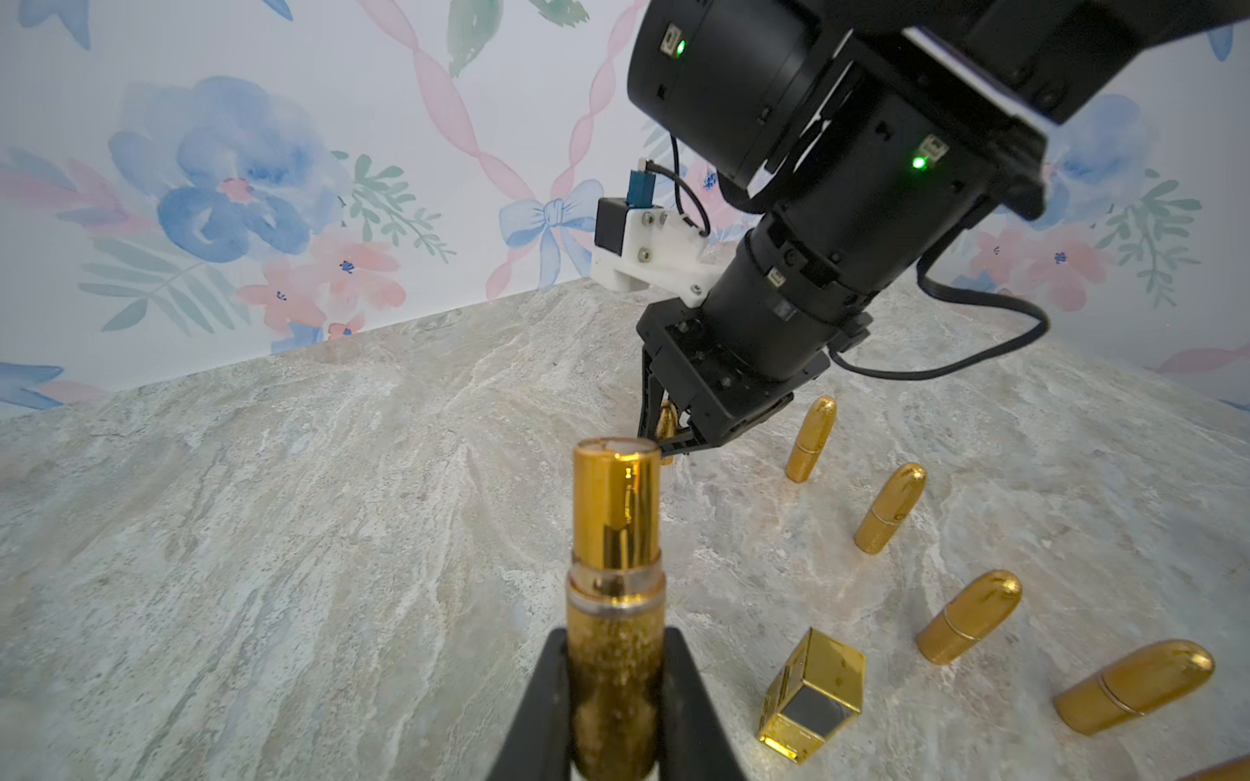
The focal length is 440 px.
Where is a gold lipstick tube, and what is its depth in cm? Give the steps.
Pixel: (601, 597)
Opposite edges: (567, 609), (663, 609)
Size in pixels = 663 - 567 = 96 px
Real size ≈ 1.6 cm
Distance from the camera = focal length * real size / size in pixels = 440 * 1.6 / 96 = 7.3 cm
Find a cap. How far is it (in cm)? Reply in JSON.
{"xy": [822, 416], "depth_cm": 30.7}
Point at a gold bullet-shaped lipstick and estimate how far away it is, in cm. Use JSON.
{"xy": [987, 600], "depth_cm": 21.7}
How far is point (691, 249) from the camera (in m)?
0.247
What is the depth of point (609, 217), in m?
0.247
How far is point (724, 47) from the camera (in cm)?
14.0
